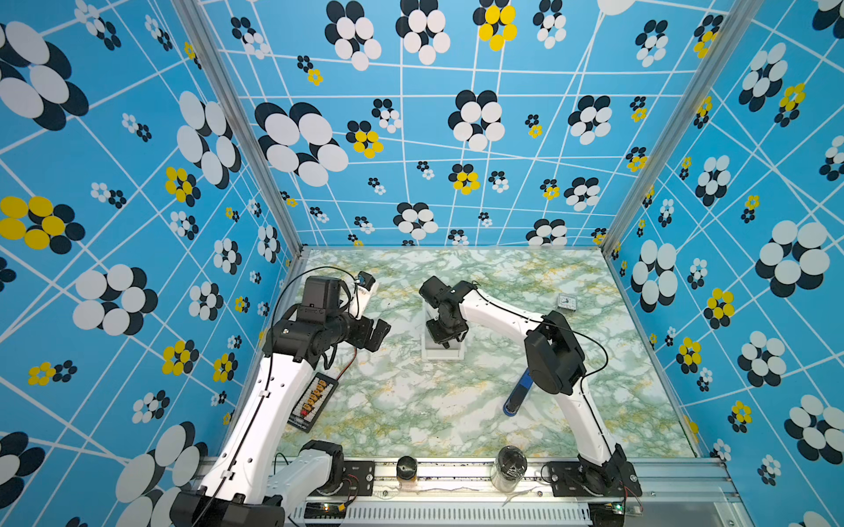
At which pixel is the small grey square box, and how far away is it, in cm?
(568, 301), 104.1 cm
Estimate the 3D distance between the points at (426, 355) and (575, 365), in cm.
42.4
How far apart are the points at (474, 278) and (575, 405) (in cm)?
59.9
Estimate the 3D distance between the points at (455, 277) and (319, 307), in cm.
65.8
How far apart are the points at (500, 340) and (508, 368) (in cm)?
9.2
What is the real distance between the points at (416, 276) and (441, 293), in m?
0.365
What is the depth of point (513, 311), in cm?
62.8
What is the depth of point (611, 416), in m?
0.837
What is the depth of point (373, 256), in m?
1.203
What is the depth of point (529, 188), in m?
1.078
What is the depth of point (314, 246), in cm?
126.6
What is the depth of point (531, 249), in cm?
124.8
